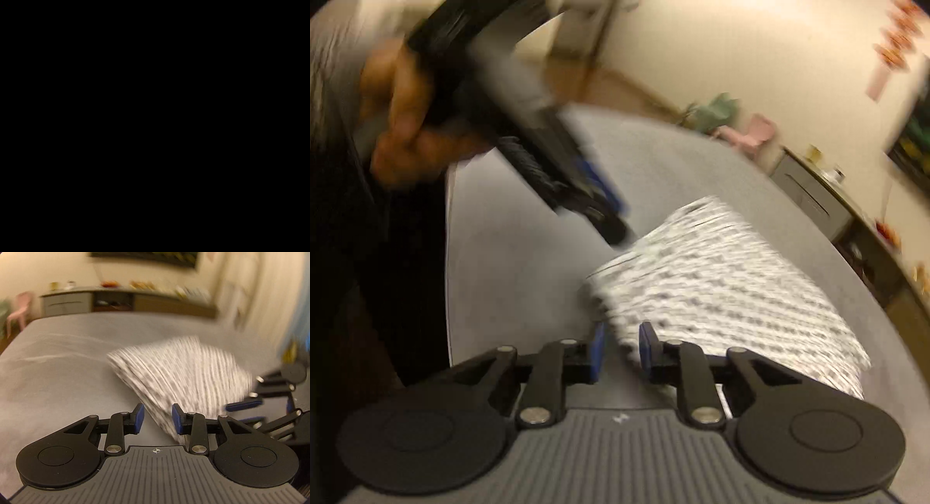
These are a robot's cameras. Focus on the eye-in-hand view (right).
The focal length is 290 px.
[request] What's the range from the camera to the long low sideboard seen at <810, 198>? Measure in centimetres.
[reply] 139.5
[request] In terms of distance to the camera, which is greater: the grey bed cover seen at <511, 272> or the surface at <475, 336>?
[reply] grey bed cover seen at <511, 272>
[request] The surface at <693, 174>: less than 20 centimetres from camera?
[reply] nope
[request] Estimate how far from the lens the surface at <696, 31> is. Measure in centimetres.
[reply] 230.0
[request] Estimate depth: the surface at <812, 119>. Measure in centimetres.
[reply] 155.2
